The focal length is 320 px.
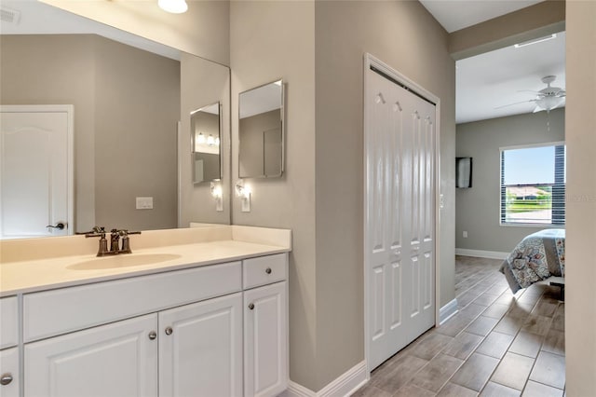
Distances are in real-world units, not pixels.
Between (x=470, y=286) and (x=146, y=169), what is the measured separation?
4.34 m

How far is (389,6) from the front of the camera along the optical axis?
7.67ft

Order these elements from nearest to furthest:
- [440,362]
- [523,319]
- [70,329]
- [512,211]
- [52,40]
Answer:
[70,329]
[52,40]
[440,362]
[523,319]
[512,211]

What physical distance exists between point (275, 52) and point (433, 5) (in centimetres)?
174

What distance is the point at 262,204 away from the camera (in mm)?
2020

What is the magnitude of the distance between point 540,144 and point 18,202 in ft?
24.1

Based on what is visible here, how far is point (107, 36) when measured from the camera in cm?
172

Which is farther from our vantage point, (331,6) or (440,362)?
(440,362)

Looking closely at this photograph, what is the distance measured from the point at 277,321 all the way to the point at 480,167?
6.33 m

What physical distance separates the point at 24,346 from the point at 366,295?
170 centimetres

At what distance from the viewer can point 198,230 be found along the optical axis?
2.09m

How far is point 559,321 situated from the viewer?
3.04 metres

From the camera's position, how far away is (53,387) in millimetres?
1071

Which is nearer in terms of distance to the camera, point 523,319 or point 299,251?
point 299,251

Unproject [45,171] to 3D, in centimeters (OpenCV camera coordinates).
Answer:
(-124, -13, 154)

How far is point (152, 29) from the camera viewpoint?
1875 mm

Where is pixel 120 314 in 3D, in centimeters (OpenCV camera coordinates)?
(-68, 45, 121)

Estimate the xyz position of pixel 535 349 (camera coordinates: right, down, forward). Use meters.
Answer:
(1.86, 1.19, 2.47)

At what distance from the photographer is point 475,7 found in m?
2.77

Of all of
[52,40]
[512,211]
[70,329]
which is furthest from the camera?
[512,211]

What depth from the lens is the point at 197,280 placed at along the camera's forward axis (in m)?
1.44

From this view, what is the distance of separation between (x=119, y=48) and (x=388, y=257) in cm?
216

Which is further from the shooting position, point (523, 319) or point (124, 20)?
point (523, 319)
